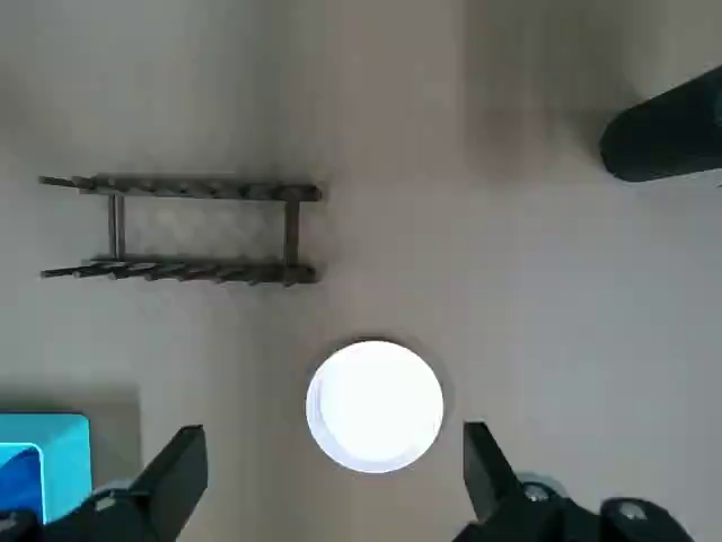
- camera-to-pixel (212, 326) distance: 59.6 cm
- pixel (212, 326) distance from the plate at (373, 405): 24.7 cm
- the plate at (373, 405) camera depth: 60.4 cm
- sensor-to-pixel (593, 92) distance: 55.7 cm
- depth to pixel (601, 92): 55.7 cm
